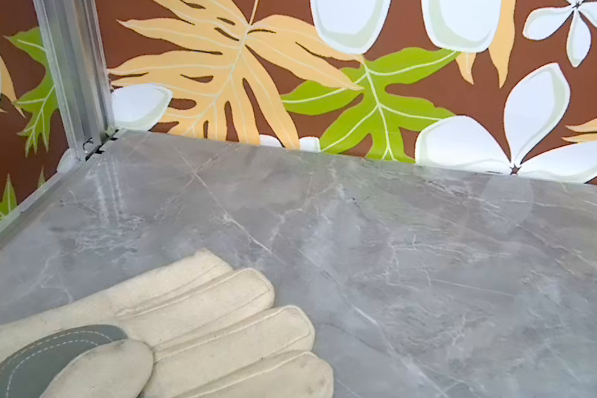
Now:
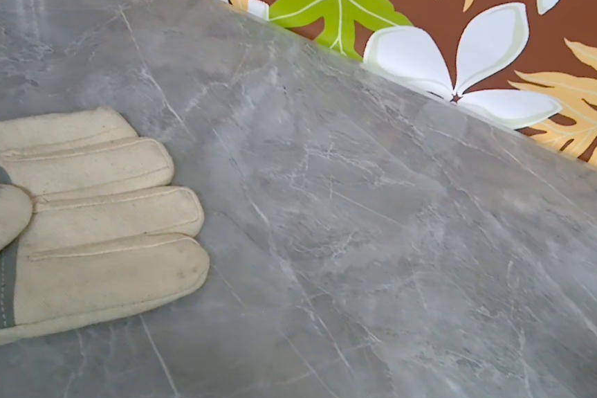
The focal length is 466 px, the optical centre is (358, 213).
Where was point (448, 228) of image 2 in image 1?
[561, 286]
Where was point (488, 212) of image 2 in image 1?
[594, 262]
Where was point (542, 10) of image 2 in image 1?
[576, 62]
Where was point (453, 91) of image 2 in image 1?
[510, 163]
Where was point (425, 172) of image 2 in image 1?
[515, 240]
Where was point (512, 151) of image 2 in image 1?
[592, 200]
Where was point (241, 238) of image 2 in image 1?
[356, 345]
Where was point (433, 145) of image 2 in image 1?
[512, 213]
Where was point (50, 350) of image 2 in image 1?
out of view
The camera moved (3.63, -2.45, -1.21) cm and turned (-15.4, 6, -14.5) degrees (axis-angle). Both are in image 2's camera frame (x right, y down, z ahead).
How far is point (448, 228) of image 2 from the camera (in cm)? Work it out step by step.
Same point in image 1: (561, 286)
Lens distortion: small
Without the rotation = (561, 286) rotated by (15.4, -6, 14.5) degrees = (495, 201)
Shift in x = 495 - 448 = 47 px
Pixels from centre = 495 - 358 = 137 px
Depth = (focal length · move right - pixels from centre · move ahead) / shift = (466 · 3.63 - 137 · (-1.21)) / 47 = (1691.58 - (-165.77)) / 47 = 1857.35 / 47 = 39.5 cm
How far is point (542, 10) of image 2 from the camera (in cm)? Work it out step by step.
Same point in image 1: (576, 62)
Lens distortion: small, but non-square pixels can throw off triangulation
Depth ≈ 46.0 cm
